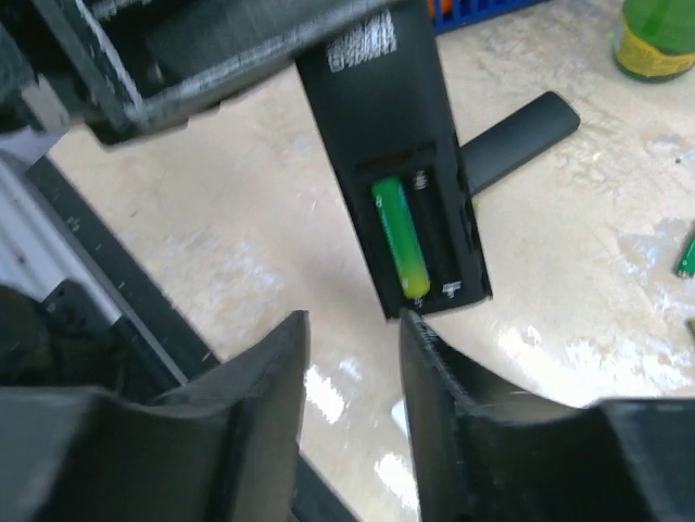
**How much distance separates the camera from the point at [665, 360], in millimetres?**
270 millimetres

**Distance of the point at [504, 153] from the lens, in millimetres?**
322 millimetres

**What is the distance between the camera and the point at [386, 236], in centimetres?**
14.2 centimetres

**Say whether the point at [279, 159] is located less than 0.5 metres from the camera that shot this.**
Yes

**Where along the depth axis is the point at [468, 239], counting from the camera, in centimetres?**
13.9 centimetres

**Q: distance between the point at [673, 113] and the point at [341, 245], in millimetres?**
266 millimetres

